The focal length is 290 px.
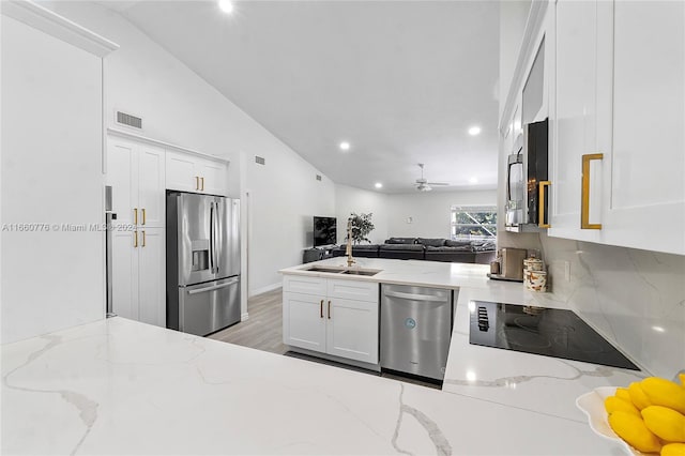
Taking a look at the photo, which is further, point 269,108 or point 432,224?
point 432,224

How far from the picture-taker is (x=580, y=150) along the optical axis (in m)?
0.67

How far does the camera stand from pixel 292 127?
562cm

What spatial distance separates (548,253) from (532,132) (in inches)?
49.5

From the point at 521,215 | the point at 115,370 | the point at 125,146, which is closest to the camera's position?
the point at 115,370

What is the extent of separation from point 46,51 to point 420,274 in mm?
2557

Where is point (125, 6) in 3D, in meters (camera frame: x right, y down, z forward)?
(-2.48, -2.53, 3.29)

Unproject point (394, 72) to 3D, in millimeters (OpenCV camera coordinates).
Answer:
(688, -2063, 3816)

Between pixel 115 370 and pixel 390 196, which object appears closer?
pixel 115 370

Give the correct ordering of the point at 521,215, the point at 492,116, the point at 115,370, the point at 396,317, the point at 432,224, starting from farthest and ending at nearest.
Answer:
the point at 432,224 → the point at 492,116 → the point at 396,317 → the point at 521,215 → the point at 115,370

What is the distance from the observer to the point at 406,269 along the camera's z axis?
289cm

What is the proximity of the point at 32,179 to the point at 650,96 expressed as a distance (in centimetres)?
151

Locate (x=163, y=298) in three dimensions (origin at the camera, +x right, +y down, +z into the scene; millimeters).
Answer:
(-2040, 798, 3277)

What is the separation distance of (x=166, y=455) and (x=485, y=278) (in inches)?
93.4

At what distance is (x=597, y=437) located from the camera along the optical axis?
1.78 ft

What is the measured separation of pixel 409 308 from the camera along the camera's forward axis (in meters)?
2.39

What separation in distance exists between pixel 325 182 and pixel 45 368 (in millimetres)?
7767

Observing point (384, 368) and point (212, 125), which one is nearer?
point (384, 368)

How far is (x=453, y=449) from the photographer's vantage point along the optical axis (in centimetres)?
49

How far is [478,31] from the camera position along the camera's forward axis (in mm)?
3041

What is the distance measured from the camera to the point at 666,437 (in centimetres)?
42

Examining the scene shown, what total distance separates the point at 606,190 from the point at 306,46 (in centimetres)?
389

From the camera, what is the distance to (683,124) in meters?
0.36
